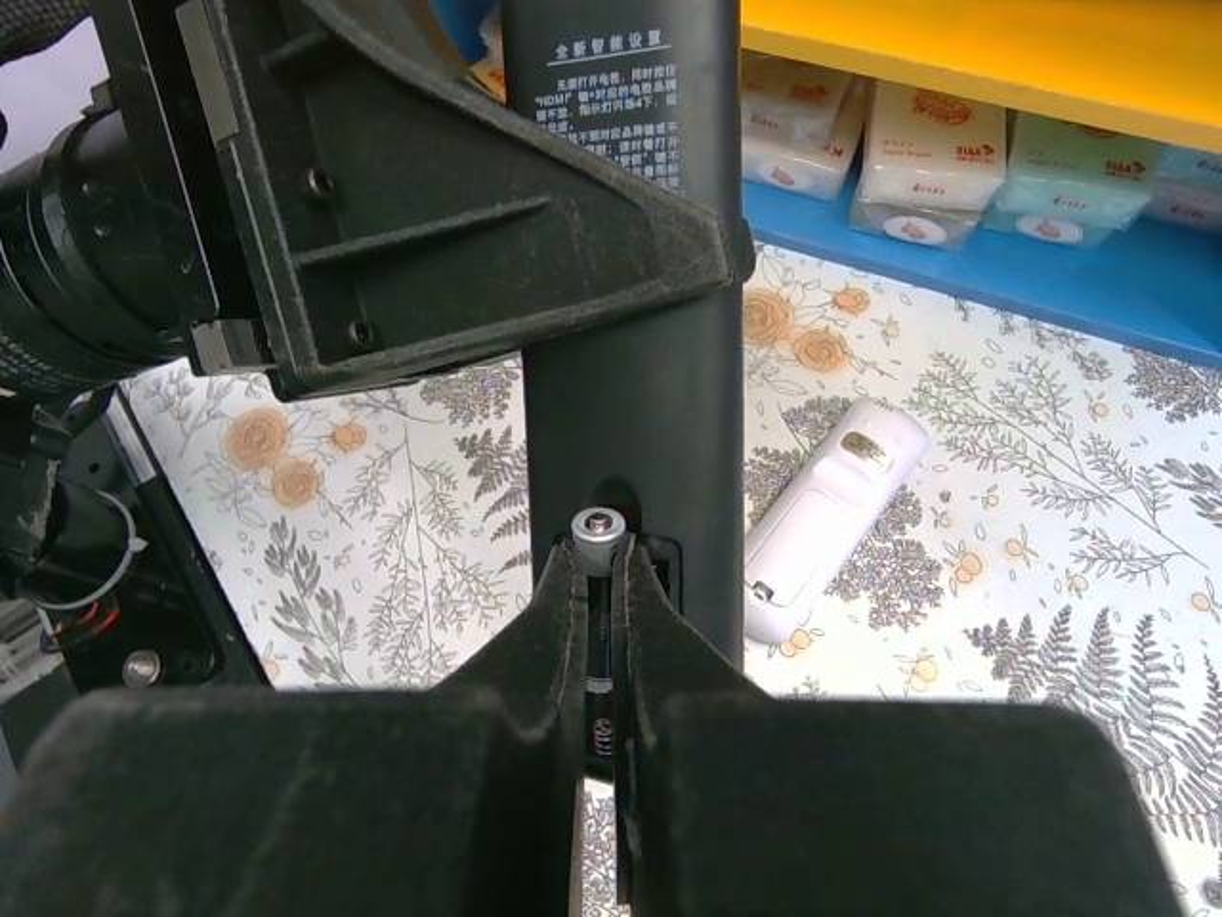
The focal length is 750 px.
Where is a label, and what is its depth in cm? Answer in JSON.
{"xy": [919, 230], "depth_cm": 42.2}
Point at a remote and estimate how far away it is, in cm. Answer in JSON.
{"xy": [833, 501], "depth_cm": 37.4}
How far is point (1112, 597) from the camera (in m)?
0.37
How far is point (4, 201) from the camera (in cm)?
17.3
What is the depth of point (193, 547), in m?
0.42
